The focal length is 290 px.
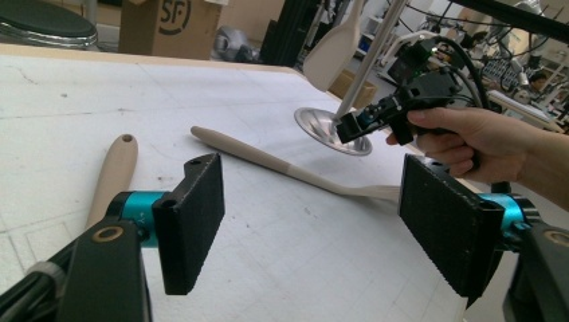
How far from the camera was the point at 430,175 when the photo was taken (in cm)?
8.5

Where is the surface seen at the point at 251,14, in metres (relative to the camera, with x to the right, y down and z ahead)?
(-0.332, -1.523, 3.031)

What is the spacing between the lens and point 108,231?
0.064 meters

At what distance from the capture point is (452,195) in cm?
7.4

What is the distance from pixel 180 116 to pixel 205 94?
0.295 feet

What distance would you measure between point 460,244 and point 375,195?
10.84 inches

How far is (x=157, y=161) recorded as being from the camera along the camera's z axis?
274mm

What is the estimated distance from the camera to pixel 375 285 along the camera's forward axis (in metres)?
0.250

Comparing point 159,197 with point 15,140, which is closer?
point 159,197

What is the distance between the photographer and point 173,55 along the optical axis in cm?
175.9

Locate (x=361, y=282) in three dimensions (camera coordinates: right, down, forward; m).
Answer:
(0.067, 0.105, 0.247)

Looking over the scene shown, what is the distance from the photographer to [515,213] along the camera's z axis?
7.4 cm

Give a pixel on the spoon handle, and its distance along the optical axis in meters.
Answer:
(114, 175), 0.219 meters

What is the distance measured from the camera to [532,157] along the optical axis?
277 millimetres

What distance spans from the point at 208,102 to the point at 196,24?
5.220 feet

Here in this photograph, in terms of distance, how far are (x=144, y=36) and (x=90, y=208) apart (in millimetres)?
1728

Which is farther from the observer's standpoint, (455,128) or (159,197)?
(455,128)

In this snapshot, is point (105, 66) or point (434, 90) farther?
point (105, 66)
